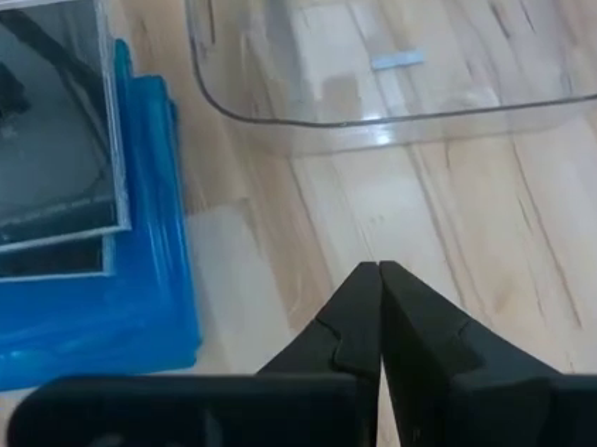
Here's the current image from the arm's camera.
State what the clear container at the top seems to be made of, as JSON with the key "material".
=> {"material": "plastic"}
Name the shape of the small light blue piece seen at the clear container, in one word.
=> Rectangular
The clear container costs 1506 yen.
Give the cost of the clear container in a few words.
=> 1506 yen
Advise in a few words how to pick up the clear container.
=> Grip its rim gently
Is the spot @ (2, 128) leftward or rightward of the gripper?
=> Left.
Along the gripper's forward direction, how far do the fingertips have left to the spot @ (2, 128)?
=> About 156 mm.
